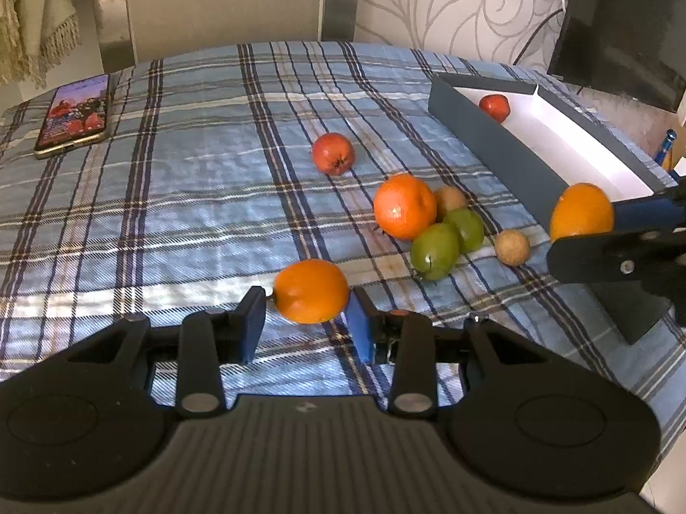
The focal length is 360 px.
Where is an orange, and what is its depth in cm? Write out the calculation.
Location: (403, 203)
Edges: (382, 229), (426, 185)
Size in the image = sqrt((426 - 382)^2 + (229 - 185)^2) = 62 px
Actual size ≈ 3.8 cm
Distance from the camera = focal length * actual size / size in the image = 360 * 3.8 / 62 = 22.1 cm
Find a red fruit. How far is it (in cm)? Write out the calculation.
Location: (333, 157)
Edges: (314, 163), (351, 144)
Size in the image = sqrt((351 - 314)^2 + (163 - 144)^2) = 42 px
Actual size ≈ 2.9 cm
Distance from the camera = focal length * actual size / size in the image = 360 * 2.9 / 42 = 24.9 cm
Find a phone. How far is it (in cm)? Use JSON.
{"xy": [76, 118], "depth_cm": 30.0}
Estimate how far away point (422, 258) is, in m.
0.188
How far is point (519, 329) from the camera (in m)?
0.163
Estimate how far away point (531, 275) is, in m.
0.196
